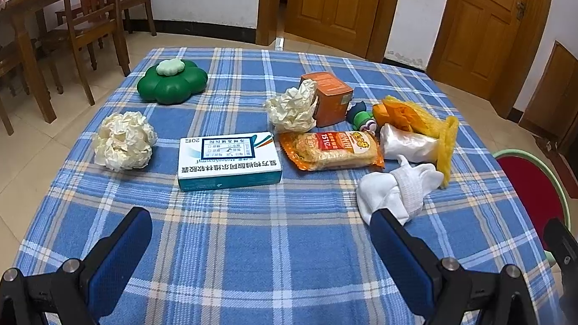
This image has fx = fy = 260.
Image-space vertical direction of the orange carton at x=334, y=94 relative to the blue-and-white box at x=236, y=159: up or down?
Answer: up
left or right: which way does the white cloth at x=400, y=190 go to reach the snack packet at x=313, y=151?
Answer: left
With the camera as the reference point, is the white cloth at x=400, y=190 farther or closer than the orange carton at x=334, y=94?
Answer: closer
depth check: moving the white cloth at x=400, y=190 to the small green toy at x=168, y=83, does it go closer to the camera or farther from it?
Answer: farther
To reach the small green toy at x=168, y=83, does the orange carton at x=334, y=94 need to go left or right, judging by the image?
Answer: left
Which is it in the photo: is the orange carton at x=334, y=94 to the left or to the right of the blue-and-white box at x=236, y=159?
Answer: right
